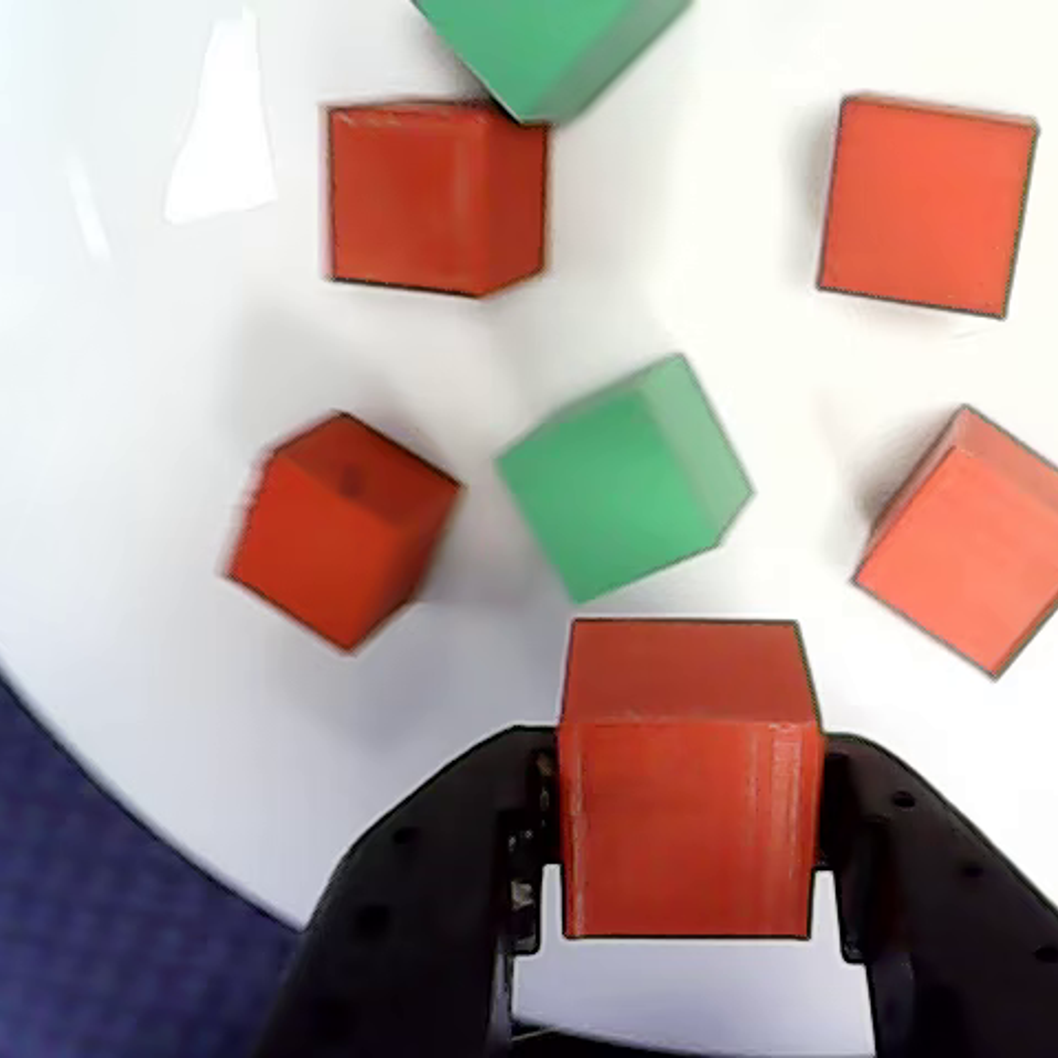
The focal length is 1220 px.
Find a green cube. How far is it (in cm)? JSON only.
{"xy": [631, 483], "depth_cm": 14.7}
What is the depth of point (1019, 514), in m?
0.14
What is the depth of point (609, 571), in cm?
15.2
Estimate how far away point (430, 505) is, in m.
0.17
